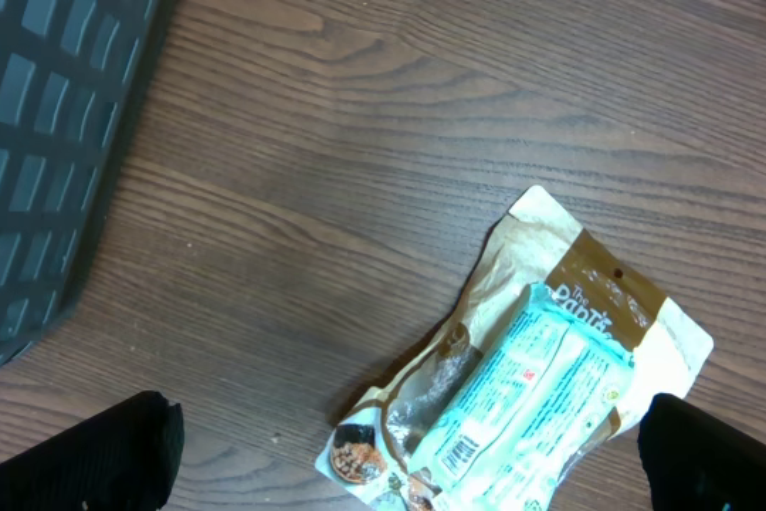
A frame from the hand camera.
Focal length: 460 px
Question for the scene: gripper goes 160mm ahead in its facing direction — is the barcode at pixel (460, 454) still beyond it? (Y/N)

N.

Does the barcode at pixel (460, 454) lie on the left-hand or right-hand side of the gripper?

The answer is right.

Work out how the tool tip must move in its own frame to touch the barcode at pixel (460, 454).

It's 37mm right, 139mm down and 110mm forward.

